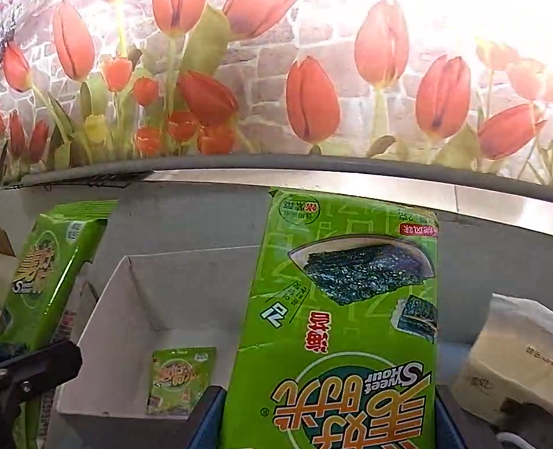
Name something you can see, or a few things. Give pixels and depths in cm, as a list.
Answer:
- white box (121, 340): 34.8 cm
- dark bin (541, 439): 19.3 cm
- small green packet (182, 381): 35.1 cm
- tissue pack (535, 357): 25.0 cm

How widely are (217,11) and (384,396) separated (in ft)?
1.381

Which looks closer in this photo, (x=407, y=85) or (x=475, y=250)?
(x=407, y=85)

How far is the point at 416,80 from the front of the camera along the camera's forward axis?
1.129 ft

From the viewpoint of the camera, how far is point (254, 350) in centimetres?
11.5

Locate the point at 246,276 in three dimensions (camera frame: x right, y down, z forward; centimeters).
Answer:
(-3.3, 5.8, 39.7)

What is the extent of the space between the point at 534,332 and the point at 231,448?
0.924 ft

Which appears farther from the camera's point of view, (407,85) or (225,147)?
(225,147)

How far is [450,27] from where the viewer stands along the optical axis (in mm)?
301

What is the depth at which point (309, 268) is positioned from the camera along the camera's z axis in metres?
0.134

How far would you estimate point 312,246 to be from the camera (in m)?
0.141

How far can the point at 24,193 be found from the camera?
73.9cm

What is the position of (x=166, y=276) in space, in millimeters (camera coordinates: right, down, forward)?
(-127, 55, 398)

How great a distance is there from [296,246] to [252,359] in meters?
0.048

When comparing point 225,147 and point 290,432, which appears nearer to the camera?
point 290,432

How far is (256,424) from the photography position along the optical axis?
9.8 centimetres

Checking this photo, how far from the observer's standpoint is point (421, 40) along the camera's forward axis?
320mm

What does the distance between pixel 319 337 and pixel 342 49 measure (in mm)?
335
